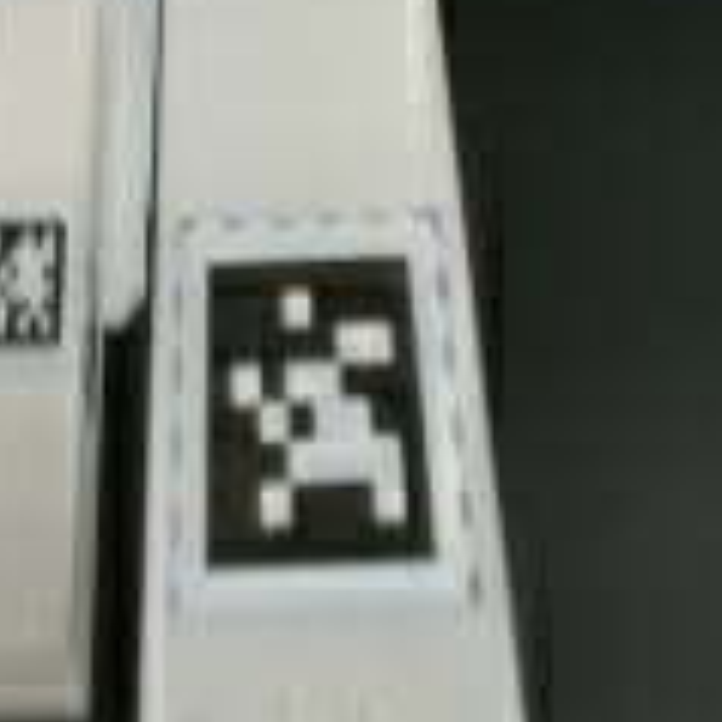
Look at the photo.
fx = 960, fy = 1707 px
From the viewpoint of this shot, is the spot at pixel [81, 45] under 0.12 m away? No
Has the spot at pixel [136, 118] got more than 0.1 m of space between it and the camera? Yes
please estimate depth for the spot at pixel [524, 142]
Give it in meters. It's 0.272 m away.
Let me know the depth of the spot at pixel [579, 597]. Give it in meters. Roughly 0.238 m.
